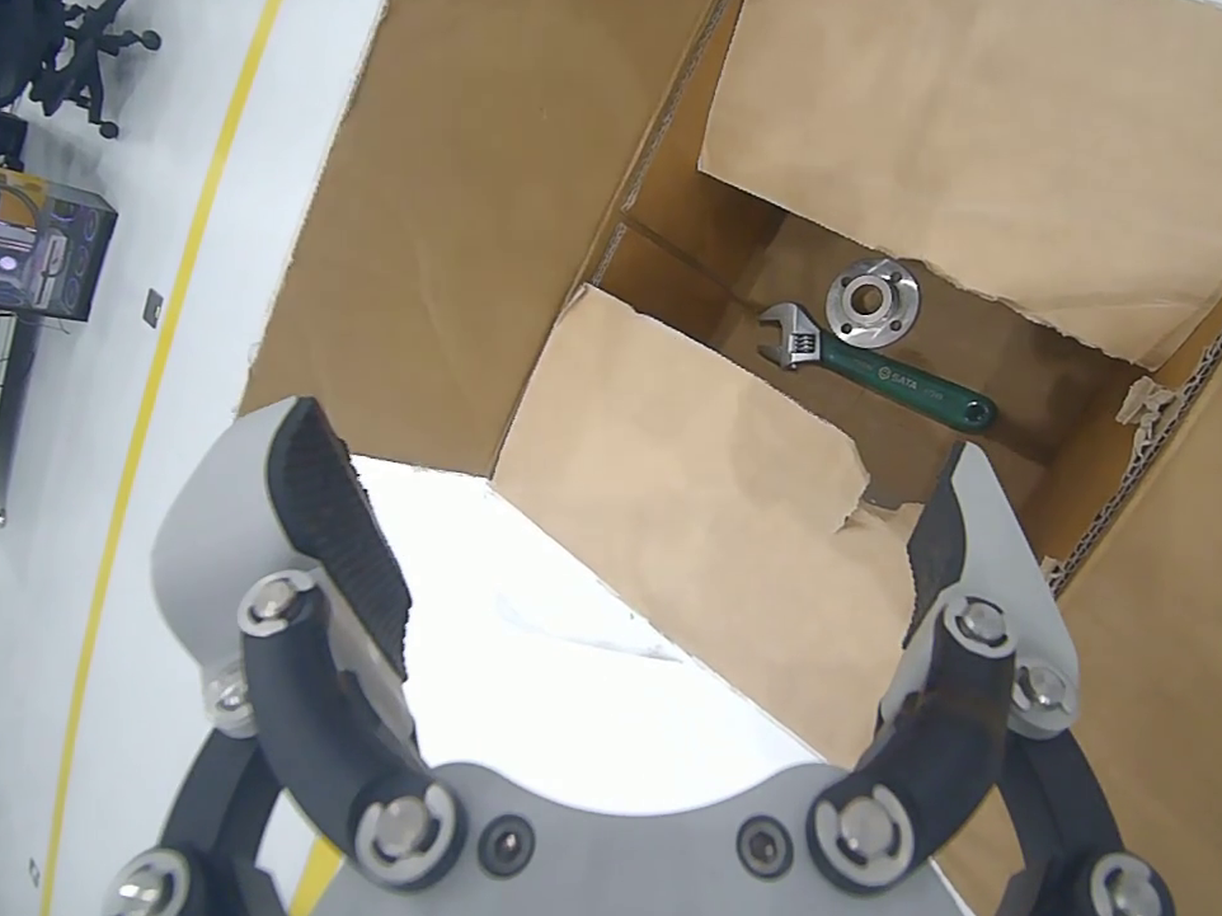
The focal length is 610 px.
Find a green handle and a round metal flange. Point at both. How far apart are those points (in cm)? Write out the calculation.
Green handle: at (933, 397), depth ≈ 35.9 cm
Round metal flange: at (870, 308), depth ≈ 38.4 cm
Offset across the image ≈ 6.3 cm
Depth offset = 38.4 - 35.9 = 2.5 cm
Distance = √(offset across the image² + depth offset²) = √(6.3² + 2.5²) = 6.8 cm
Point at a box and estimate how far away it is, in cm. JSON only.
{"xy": [1220, 233], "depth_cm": 19.3}
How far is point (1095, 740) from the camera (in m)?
0.205
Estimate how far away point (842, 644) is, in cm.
23.4
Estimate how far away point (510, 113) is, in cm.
26.6
